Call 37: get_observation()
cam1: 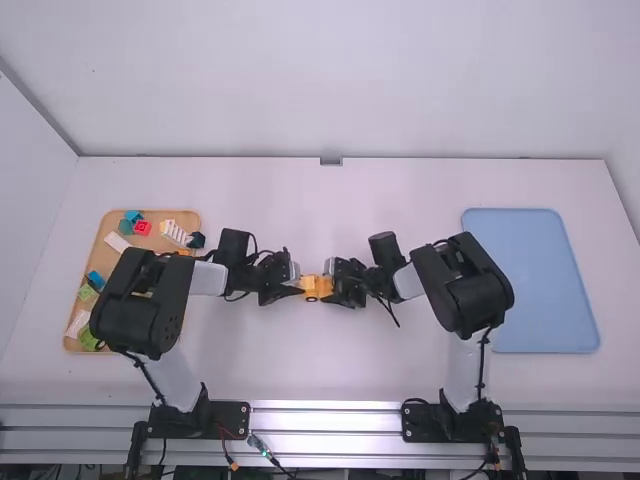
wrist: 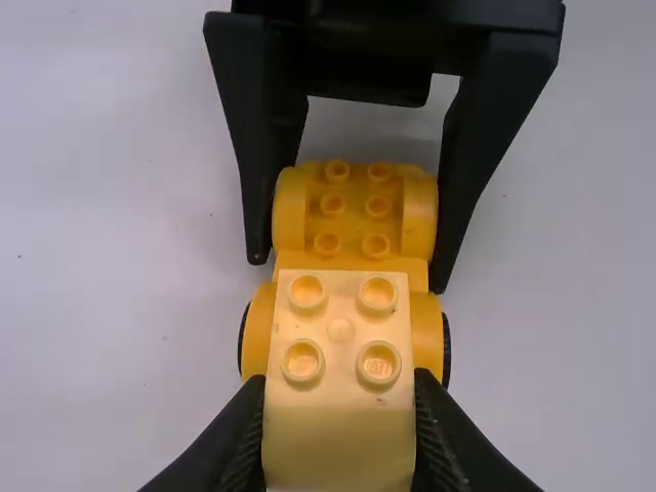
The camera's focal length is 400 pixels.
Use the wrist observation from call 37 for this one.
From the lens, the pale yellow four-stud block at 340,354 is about 8.8 centimetres away.
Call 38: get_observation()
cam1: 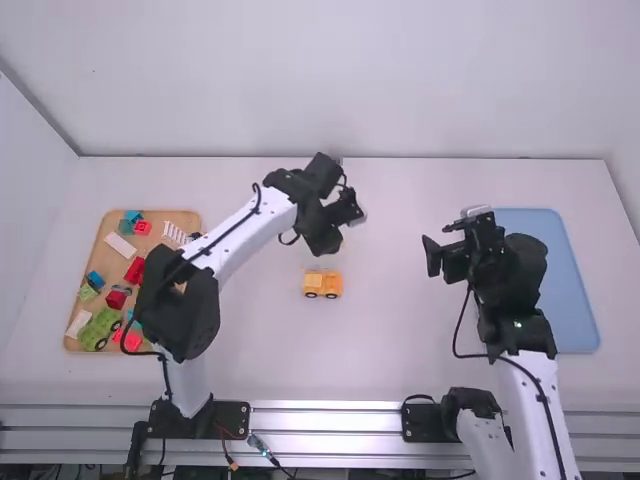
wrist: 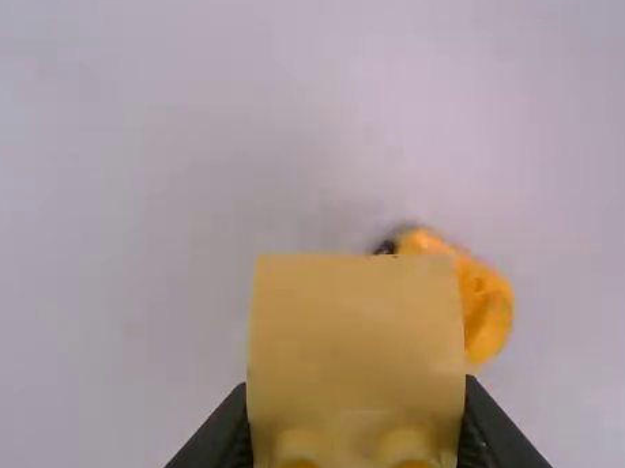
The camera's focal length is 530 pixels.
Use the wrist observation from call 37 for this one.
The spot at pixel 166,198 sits 17.7 centimetres from the camera.
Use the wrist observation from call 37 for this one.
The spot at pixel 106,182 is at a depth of 18.3 centimetres.
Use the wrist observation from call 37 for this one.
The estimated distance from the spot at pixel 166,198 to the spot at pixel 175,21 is 14.5 centimetres.
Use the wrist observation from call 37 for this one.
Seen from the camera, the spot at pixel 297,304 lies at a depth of 9.2 centimetres.
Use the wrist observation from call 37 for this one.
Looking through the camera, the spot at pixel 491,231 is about 16.2 centimetres away.
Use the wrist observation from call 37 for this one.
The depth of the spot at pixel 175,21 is 25.0 centimetres.
